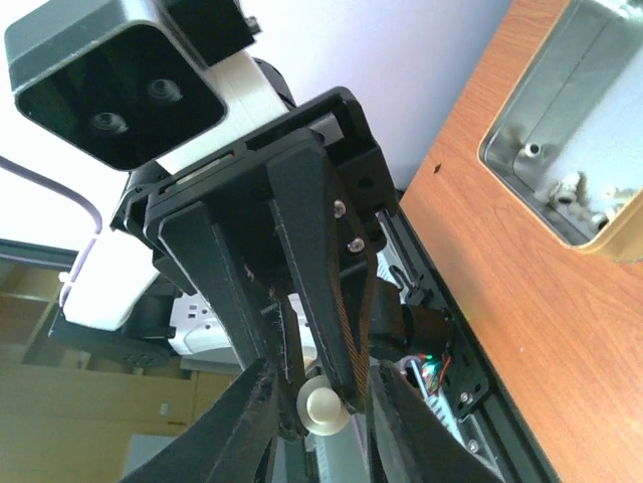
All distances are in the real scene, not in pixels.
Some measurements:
Measure the straight-line distance from the point at (365,326) to the point at (355,217). Roughly is fine. Reply in plain English.
The straight-line distance between the point at (365,326) and the point at (355,217) is 4 centimetres.
Which of the point at (355,217) and the point at (636,270) is at the greater distance from the camera? Reply in plain English.
Between the point at (355,217) and the point at (636,270), the greater distance from the camera belongs to the point at (636,270).
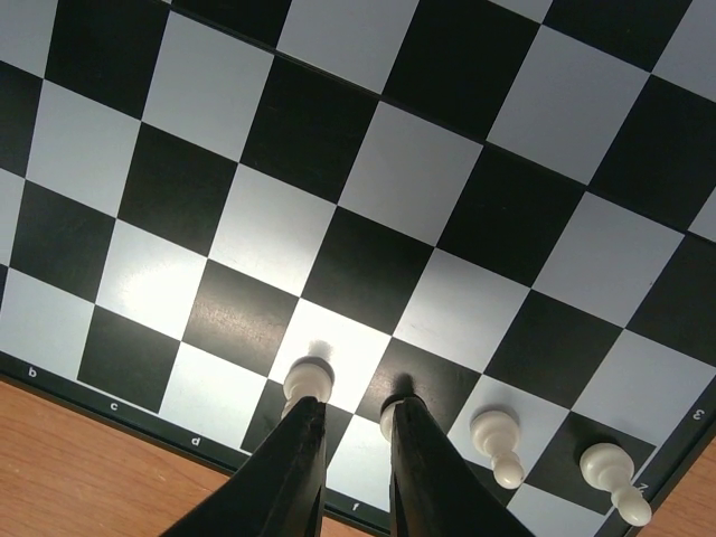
Measure the straight-line distance from the point at (417,219) to the point at (119,44). Roughly is fine. Reply in plain English.
The straight-line distance between the point at (417,219) and the point at (119,44) is 10 centimetres.
Which of the point at (50,275) and the point at (562,195) is at the greater distance from the camera? Reply in plain English.
Between the point at (50,275) and the point at (562,195), the greater distance from the camera belongs to the point at (50,275).
